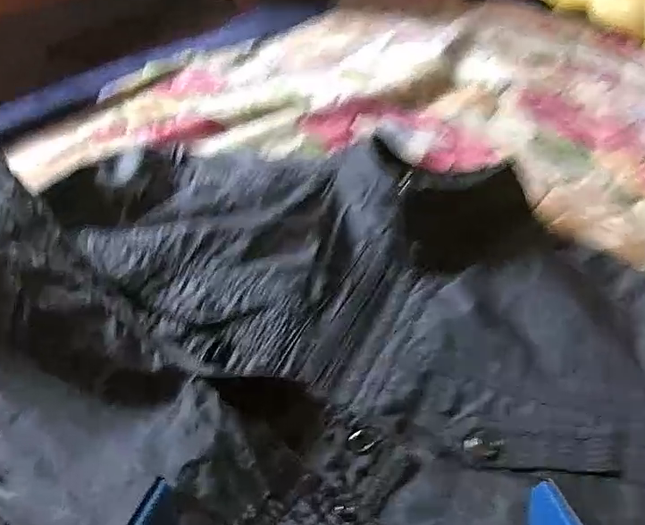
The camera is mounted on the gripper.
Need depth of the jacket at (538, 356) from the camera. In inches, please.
12.1 inches
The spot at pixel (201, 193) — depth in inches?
16.7 inches
